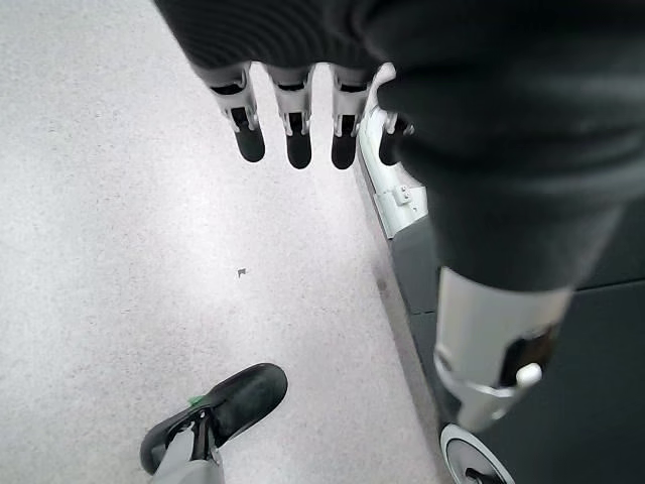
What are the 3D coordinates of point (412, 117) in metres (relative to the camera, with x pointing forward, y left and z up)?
(0.062, -0.016, 0.028)

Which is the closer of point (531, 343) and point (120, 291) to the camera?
point (531, 343)

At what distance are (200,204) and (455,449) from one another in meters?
0.58

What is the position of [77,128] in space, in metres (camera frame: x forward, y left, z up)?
(0.517, 0.415, 0.218)

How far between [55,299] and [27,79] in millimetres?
375

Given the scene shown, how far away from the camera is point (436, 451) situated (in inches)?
21.35

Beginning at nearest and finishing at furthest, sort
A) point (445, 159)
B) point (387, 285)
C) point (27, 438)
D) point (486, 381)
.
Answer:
point (445, 159) → point (486, 381) → point (27, 438) → point (387, 285)

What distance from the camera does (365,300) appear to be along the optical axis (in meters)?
0.58

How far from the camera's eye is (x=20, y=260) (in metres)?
0.45

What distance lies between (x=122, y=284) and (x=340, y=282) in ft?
1.14

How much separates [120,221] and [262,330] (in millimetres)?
285

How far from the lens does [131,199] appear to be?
0.52 meters

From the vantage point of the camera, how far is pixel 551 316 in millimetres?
72

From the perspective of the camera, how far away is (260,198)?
0.58m

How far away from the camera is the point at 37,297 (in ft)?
1.45

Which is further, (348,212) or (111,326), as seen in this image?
(348,212)

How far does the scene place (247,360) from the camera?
50.1cm

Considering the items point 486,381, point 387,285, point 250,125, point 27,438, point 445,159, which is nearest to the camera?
point 445,159

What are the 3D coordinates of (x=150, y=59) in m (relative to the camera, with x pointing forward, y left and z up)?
(0.588, 0.335, 0.376)

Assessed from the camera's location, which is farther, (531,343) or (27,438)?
(27,438)

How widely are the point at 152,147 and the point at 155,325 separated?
0.31 meters

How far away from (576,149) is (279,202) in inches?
22.29

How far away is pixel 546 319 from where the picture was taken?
7.2 cm
